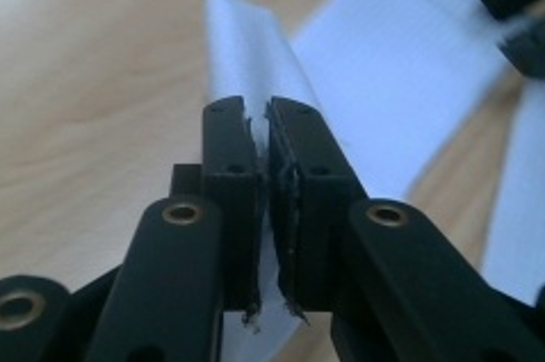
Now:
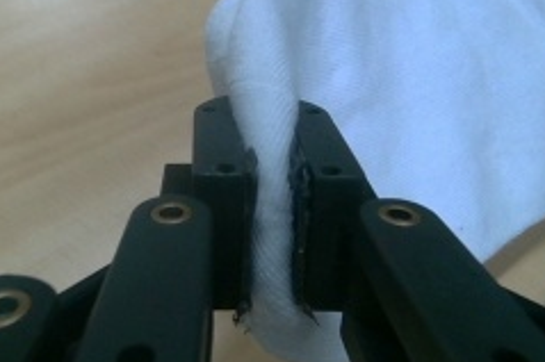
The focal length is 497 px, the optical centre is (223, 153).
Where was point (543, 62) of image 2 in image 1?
hidden
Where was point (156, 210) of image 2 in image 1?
on the gripper
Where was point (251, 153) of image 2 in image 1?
moved
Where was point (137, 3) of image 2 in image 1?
out of view
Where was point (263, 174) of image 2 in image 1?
moved
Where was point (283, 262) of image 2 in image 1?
moved
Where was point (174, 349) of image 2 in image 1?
on the gripper
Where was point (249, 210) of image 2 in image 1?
on the gripper
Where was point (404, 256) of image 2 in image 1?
on the gripper
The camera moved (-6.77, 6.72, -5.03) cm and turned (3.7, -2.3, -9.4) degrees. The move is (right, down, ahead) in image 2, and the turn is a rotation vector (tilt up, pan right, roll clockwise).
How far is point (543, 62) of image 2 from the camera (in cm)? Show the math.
Match in image 1: hidden, so can't triangulate
Depth ~ 17.3 cm
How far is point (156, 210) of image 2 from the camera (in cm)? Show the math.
Match in image 1: it moves with the camera, so can't triangulate
Depth ~ 7.9 cm
